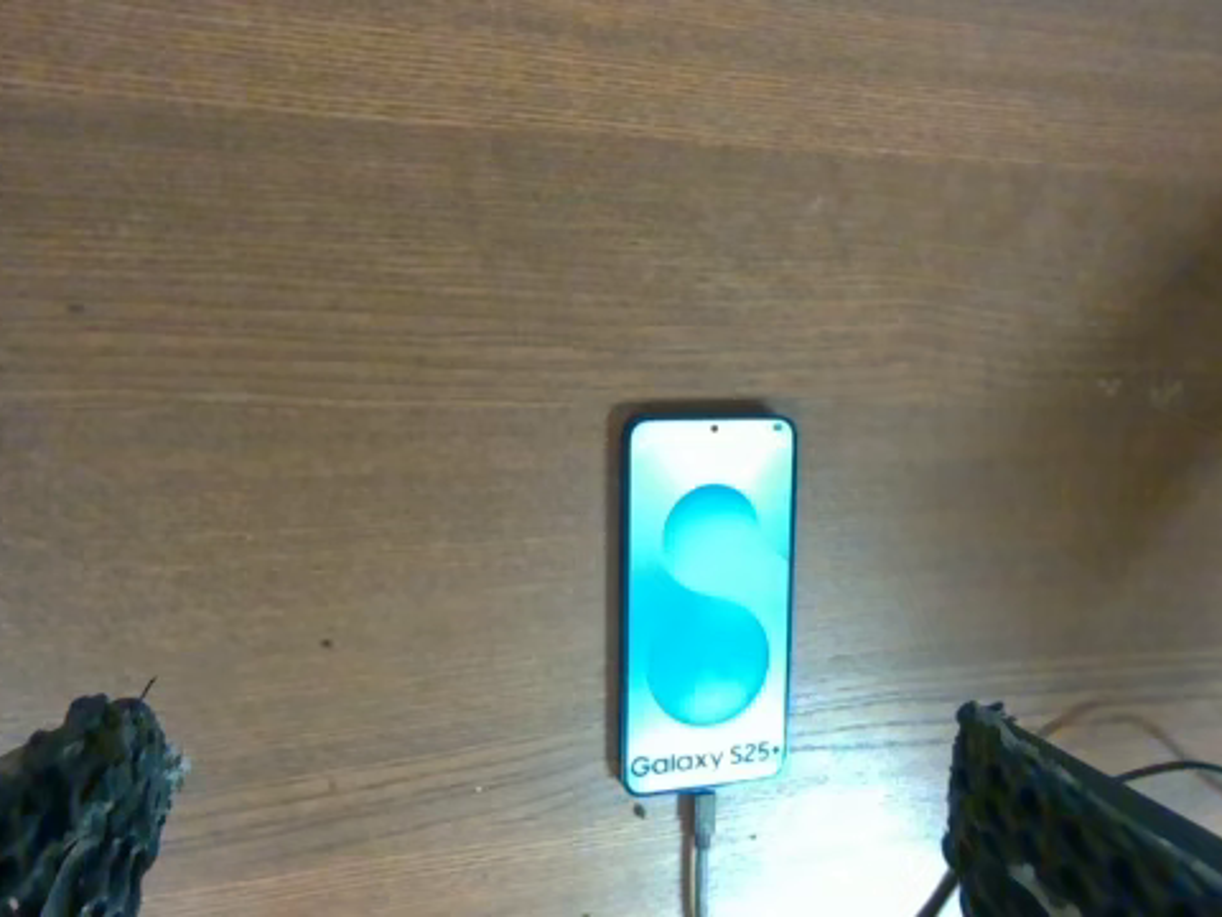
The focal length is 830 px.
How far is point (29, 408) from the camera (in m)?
0.276
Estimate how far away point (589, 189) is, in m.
0.323
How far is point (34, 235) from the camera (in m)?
0.272
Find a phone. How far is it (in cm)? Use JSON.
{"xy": [711, 467], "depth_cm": 33.7}
